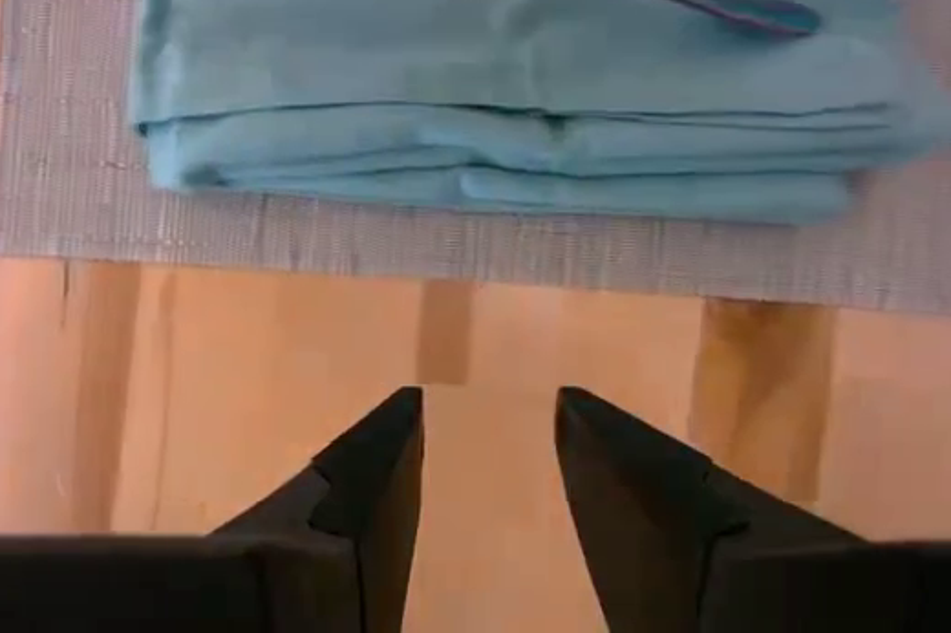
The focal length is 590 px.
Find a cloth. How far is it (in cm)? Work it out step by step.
Pixel: (527, 92)
Edges: (132, 98), (946, 98)
Size in pixels = 946 - 132 = 814 px
Actual size ≈ 27.9 cm
Depth = focal length × actual size / size in pixels = 590 × 27.9 / 814 = 20.2 cm
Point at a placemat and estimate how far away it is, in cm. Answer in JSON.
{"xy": [917, 255], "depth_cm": 21.2}
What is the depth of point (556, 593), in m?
0.205
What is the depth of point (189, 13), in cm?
18.8
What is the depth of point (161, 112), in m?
0.183
